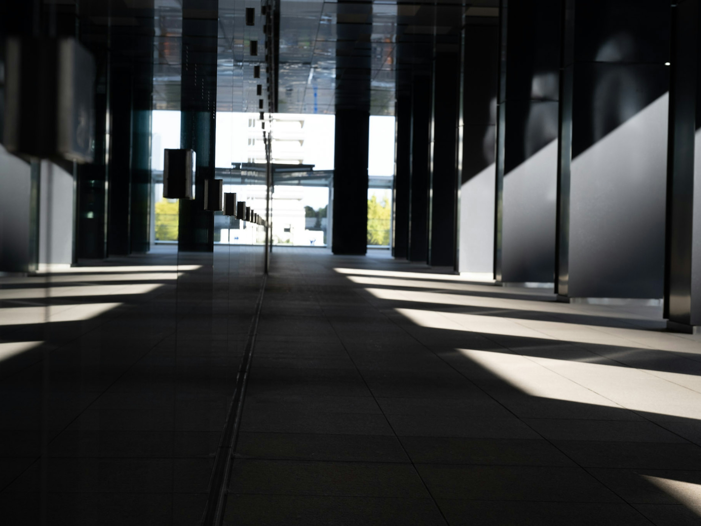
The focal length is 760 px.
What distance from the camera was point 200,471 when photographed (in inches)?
105

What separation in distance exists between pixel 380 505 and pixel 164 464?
5.52ft

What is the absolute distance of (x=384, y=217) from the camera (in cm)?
5282

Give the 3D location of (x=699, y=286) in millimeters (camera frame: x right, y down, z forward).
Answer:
(4609, 306, 9998)

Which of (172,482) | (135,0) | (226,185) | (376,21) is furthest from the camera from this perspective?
(376,21)

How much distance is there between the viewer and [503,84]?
18518 mm

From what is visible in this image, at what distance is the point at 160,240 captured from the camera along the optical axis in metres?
1.76

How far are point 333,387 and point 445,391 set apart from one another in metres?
0.88

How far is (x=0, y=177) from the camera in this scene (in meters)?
0.80

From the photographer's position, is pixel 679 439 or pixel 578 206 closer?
pixel 679 439

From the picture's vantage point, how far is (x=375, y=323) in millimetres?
10473

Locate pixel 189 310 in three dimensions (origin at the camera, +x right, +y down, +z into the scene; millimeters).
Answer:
(-542, 158, 2571)

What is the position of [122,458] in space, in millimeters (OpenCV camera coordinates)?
(-434, 373, 1456)

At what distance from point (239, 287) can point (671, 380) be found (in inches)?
161

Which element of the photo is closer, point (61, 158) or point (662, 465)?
point (61, 158)

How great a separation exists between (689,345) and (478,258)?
43.5ft

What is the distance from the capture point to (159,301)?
5.87 ft

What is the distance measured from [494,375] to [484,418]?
5.59ft

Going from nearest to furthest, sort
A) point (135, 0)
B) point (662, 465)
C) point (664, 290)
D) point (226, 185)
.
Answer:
point (135, 0) < point (662, 465) < point (226, 185) < point (664, 290)

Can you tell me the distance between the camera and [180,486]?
7.04 ft

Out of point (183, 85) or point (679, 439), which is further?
point (679, 439)

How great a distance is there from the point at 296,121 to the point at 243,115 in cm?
3613

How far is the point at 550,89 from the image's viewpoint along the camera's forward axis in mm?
18176
